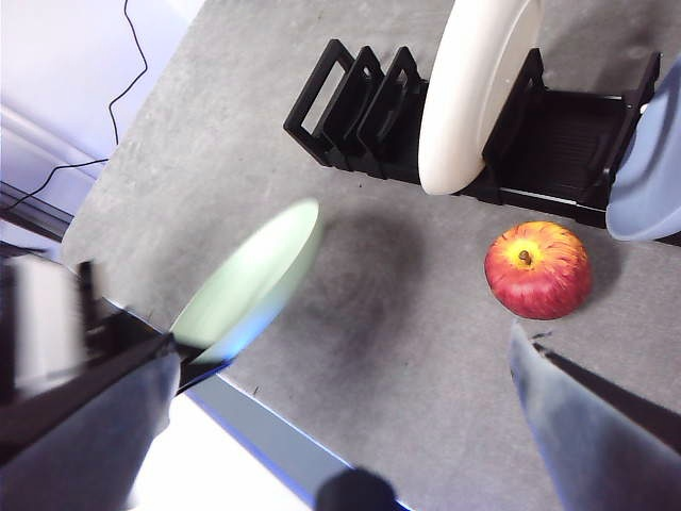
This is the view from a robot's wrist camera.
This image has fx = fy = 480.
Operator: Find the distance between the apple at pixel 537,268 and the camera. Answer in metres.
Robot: 0.339
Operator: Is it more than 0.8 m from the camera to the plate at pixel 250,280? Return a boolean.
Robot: False
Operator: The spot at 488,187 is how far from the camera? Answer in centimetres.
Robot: 42.7
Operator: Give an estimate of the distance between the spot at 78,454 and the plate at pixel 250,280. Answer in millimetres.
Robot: 376
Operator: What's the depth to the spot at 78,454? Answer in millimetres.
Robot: 87
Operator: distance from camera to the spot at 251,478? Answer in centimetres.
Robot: 46.6
